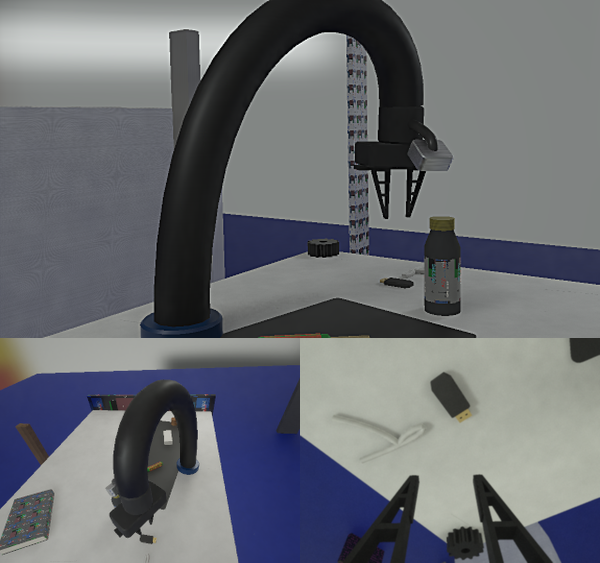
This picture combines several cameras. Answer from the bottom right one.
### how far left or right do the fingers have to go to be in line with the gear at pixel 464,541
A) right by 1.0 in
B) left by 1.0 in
A) right by 1.0 in

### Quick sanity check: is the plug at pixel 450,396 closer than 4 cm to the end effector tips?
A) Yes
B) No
B) No

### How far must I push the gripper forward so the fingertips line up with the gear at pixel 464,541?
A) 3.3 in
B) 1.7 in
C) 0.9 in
A) 3.3 in

